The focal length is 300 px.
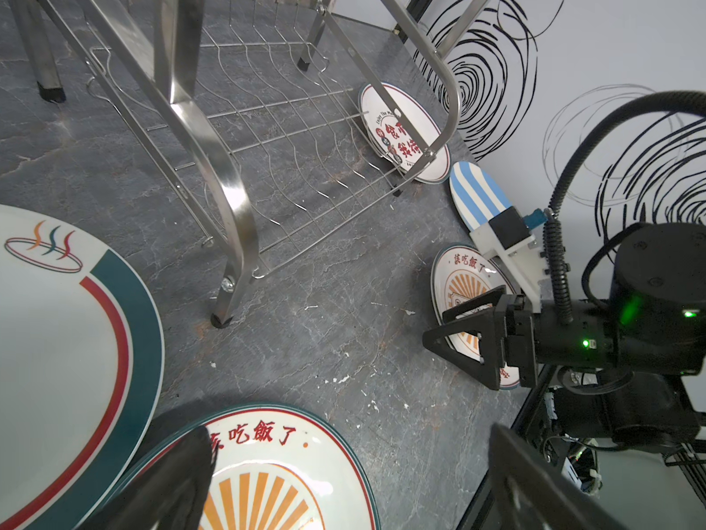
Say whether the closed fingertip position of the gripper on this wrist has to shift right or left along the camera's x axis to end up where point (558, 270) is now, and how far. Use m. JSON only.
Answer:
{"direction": "right", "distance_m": 0.164}

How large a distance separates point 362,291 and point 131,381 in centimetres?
22.1

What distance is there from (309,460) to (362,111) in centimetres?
42.9

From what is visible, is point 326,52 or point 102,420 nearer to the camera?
point 102,420

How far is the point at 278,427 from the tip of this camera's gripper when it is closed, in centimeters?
15.9

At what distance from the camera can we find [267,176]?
33.8cm

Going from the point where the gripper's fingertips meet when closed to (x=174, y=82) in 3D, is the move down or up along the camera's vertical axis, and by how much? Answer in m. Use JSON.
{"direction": "up", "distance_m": 0.124}

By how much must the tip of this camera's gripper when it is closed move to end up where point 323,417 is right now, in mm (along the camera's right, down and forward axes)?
(-25, 76, 171)

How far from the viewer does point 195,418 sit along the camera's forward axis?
0.215 m

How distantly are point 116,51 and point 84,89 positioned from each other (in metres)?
0.196

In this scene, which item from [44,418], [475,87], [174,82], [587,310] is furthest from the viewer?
[475,87]

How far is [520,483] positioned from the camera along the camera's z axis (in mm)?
76

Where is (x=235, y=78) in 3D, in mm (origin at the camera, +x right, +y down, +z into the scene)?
(-146, -217, 371)

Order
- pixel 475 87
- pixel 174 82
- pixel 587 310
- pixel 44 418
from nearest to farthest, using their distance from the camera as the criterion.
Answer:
1. pixel 174 82
2. pixel 44 418
3. pixel 587 310
4. pixel 475 87

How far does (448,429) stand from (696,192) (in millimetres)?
561

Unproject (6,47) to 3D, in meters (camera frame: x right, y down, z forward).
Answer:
(-0.289, -0.170, 0.248)

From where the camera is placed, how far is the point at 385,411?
29.9 centimetres

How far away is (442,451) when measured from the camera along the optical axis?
0.316 meters

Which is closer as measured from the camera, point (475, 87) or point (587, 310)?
point (587, 310)

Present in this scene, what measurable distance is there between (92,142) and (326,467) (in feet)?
1.055

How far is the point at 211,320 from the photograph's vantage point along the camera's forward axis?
24.4 centimetres

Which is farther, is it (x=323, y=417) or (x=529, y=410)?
(x=529, y=410)

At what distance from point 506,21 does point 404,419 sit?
72.9 centimetres

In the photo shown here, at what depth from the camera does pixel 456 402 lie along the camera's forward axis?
0.354m

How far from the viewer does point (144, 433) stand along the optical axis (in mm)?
179

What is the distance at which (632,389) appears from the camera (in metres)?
0.343

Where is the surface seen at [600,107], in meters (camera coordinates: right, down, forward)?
(0.449, -0.268, 0.542)
